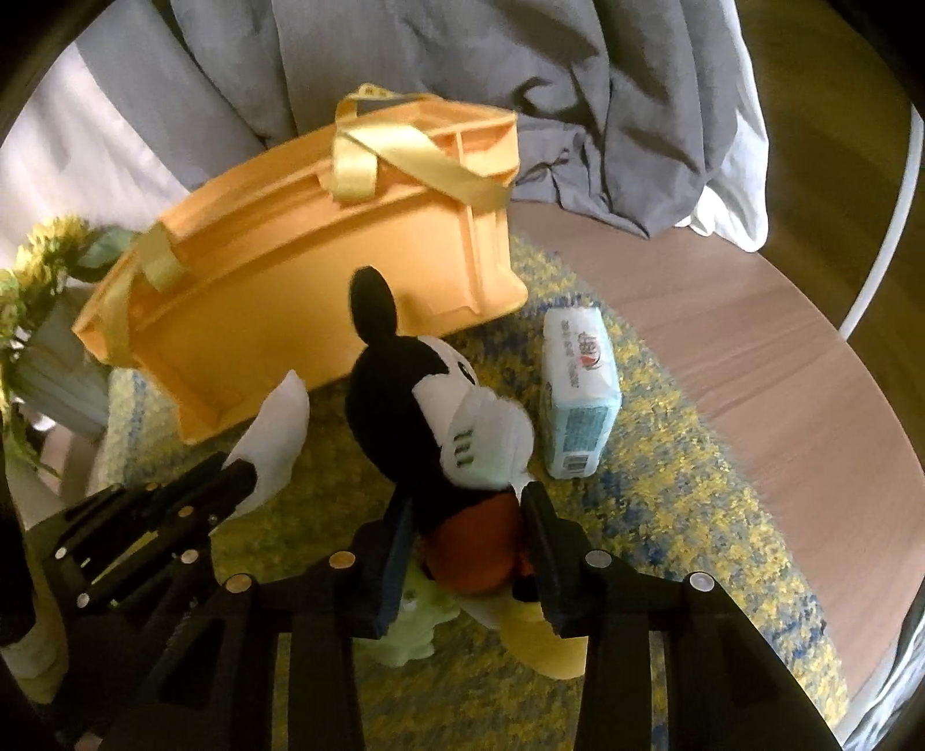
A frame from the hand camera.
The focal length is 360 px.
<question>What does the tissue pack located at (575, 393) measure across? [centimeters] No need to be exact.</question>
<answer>3 centimeters</answer>
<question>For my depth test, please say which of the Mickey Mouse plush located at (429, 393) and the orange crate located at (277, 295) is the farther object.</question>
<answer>the orange crate</answer>
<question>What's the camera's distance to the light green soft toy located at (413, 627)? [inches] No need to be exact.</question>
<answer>5 inches</answer>
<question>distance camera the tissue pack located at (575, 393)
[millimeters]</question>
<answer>124 millimeters</answer>
